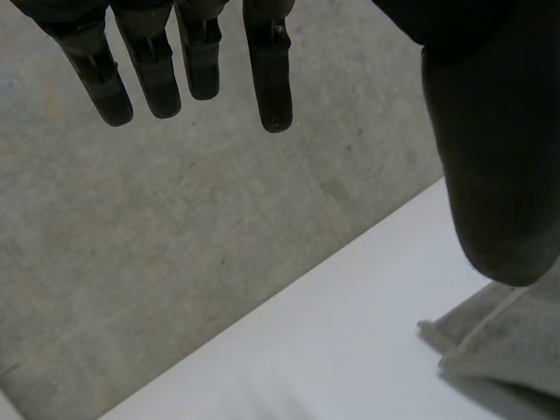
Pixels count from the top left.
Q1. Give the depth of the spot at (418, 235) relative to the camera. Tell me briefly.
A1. Approximately 60.2cm.

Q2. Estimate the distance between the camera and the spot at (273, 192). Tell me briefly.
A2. Maybe 64.8cm.

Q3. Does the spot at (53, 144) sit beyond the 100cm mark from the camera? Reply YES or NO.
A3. NO.

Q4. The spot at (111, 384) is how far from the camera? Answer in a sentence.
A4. The spot at (111, 384) sits about 55.9cm away.

